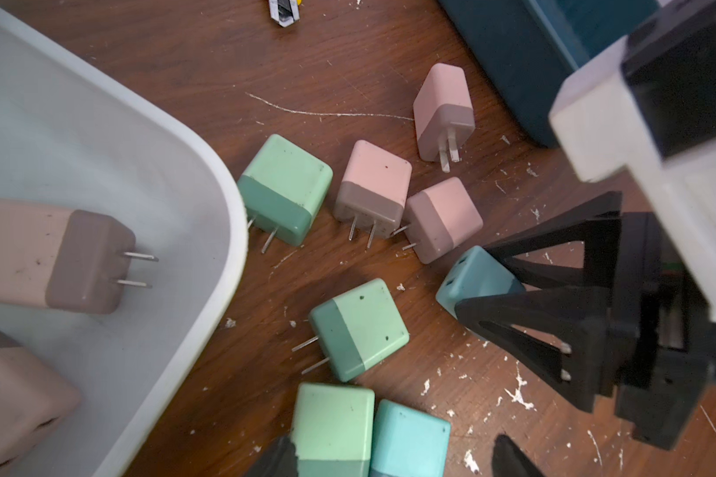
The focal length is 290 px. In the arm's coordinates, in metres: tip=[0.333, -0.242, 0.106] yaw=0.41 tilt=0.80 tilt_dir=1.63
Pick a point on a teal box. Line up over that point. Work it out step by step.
Teal box: pixel (358, 325)
Where the gripper would land: (349, 410)
Gap right in the image ~ 0.003 m
Gap up in the image ~ 0.040 m
Image right, in the arm's axes = (cos(yaw), sin(yaw)) = (cos(0.41), sin(0.41)) = (0.917, 0.399)
Image up, in the arm's axes = (-sin(yaw), cos(yaw)) = (-0.399, 0.917)
Move = gap right * image right + gap up * image up = 0.003 * (0.917, 0.399) + 0.040 * (-0.399, 0.917) = (-0.013, 0.038) m
New position = tip + move = (0.333, -0.242) + (-0.013, 0.038) = (0.320, -0.204) m
Distance to move = sqrt((-0.013)**2 + 0.038**2) = 0.040 m
Lined up before the move (within 0.02 m)? 0.040 >= 0.02, so no
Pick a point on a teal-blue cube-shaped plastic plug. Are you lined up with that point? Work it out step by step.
Teal-blue cube-shaped plastic plug: pixel (410, 435)
Where the gripper would land: (349, 410)
Gap right in the image ~ 0.034 m
Gap up in the image ~ -0.013 m
Image right, in the arm's axes = (cos(yaw), sin(yaw)) = (cos(0.41), sin(0.41)) = (0.917, 0.399)
Image up, in the arm's axes = (-sin(yaw), cos(yaw)) = (-0.399, 0.917)
Move = gap right * image right + gap up * image up = 0.034 * (0.917, 0.399) + (-0.013) * (-0.399, 0.917) = (0.036, 0.002) m
New position = tip + move = (0.333, -0.242) + (0.036, 0.002) = (0.369, -0.240) m
Distance to move = sqrt(0.036**2 + 0.002**2) = 0.036 m
Lined up (within 0.02 m)? 0.036 >= 0.02, so no
